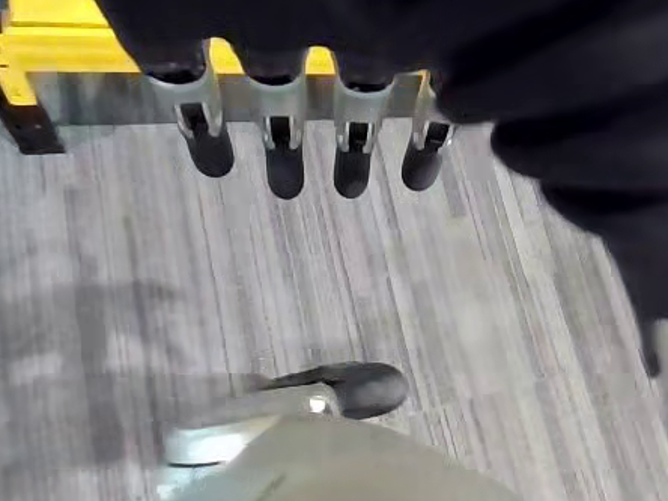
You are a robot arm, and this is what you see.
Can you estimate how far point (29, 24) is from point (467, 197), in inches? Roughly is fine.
Around 23 inches.
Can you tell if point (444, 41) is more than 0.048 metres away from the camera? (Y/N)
Y
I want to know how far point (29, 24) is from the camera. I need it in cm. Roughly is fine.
The depth is 43 centimetres.
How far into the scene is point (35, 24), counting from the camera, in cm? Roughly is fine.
Roughly 43 centimetres from the viewpoint.
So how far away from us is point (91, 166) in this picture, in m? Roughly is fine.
0.60 metres or so.
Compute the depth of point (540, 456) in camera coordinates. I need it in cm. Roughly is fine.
The camera is 66 centimetres from point (540, 456).
